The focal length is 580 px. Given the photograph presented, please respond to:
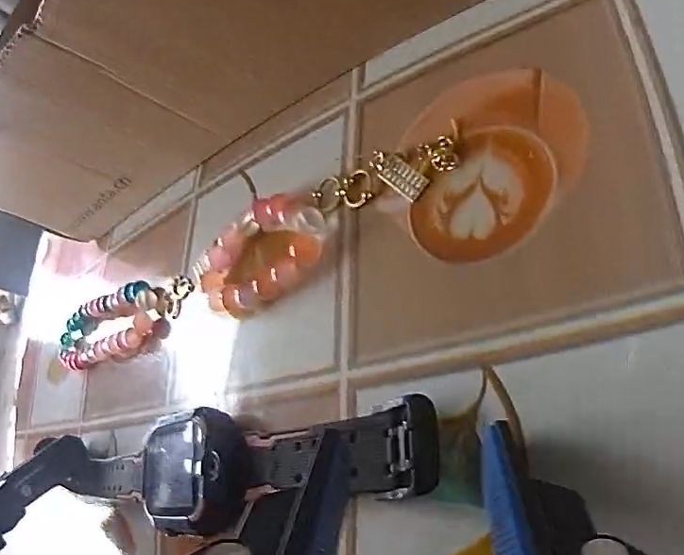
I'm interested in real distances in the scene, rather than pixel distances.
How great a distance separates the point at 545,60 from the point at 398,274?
0.086m

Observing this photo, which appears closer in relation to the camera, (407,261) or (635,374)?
(635,374)

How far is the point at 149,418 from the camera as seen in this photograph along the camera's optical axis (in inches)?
10.52

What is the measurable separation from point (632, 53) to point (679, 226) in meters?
0.059

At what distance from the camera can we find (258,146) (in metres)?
0.273

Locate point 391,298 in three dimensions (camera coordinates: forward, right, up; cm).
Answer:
(19.0, 1.6, -0.7)

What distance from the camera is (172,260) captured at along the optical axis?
0.975 feet

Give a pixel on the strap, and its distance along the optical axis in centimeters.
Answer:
(401,446), 15.2 centimeters

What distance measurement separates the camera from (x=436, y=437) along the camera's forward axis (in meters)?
0.155

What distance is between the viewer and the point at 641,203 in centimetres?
13.7

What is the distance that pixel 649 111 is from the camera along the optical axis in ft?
0.462

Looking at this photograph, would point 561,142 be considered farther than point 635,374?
Yes

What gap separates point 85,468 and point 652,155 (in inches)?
11.31

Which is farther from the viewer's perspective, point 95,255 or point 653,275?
point 95,255

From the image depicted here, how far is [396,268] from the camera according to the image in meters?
0.192

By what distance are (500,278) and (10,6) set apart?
72.19 inches

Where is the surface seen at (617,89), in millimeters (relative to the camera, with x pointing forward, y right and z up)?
(150, 79, 56)

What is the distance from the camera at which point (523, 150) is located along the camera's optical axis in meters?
0.169
